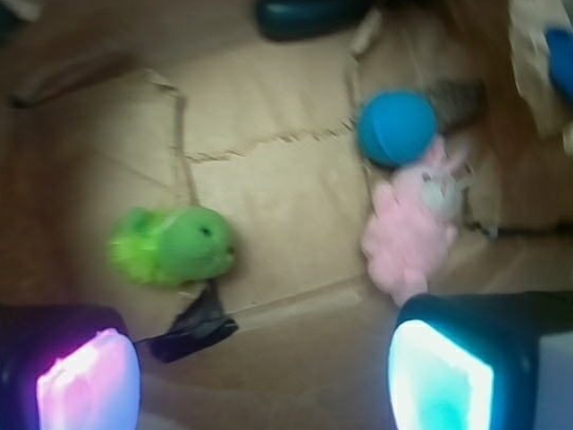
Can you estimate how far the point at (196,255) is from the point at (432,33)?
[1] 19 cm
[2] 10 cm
[1] 19 cm
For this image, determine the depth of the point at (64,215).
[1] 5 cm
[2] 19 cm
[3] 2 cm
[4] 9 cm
[2] 19 cm
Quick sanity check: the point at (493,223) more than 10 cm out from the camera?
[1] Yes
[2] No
[1] Yes
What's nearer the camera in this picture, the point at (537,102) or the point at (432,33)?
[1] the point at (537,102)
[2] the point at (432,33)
[1] the point at (537,102)
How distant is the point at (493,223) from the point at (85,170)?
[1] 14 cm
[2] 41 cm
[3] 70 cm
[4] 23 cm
[4] 23 cm
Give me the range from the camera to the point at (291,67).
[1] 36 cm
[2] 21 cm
[2] 21 cm
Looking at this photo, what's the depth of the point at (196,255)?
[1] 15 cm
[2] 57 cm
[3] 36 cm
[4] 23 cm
[1] 15 cm
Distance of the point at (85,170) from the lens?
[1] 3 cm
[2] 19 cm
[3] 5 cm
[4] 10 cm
[2] 19 cm
